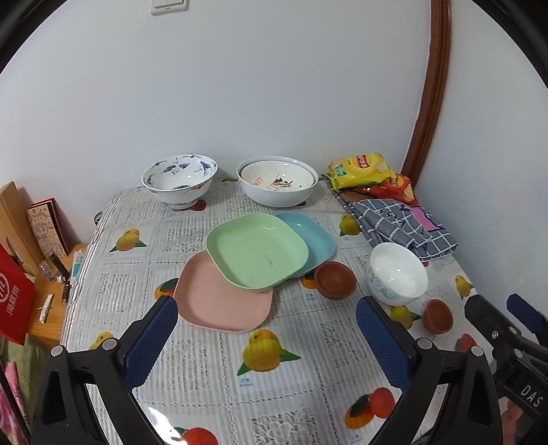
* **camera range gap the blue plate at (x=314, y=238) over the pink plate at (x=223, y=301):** 5in
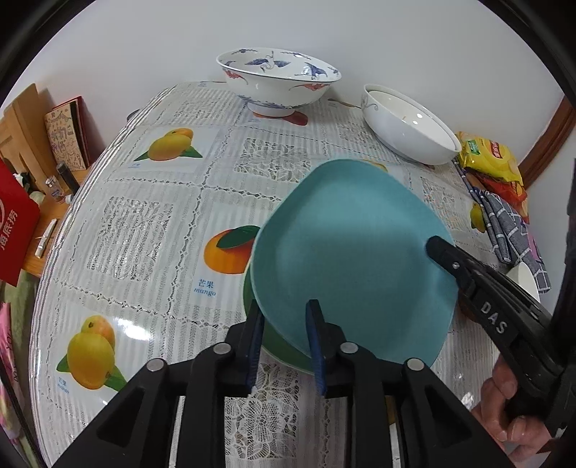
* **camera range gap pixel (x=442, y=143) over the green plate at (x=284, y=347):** 7in
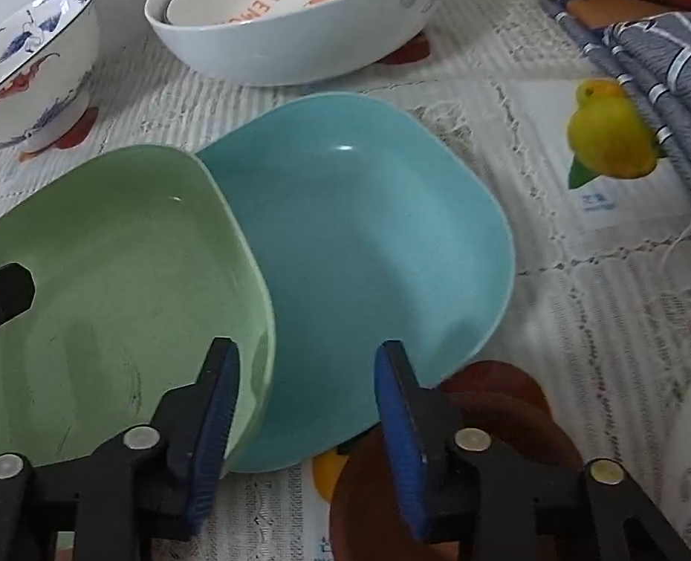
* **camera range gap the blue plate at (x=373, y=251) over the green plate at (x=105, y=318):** 1in
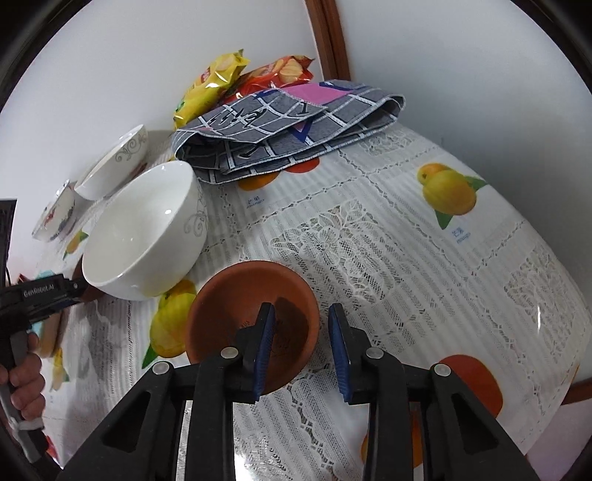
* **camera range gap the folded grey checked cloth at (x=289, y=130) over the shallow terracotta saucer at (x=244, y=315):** 4in
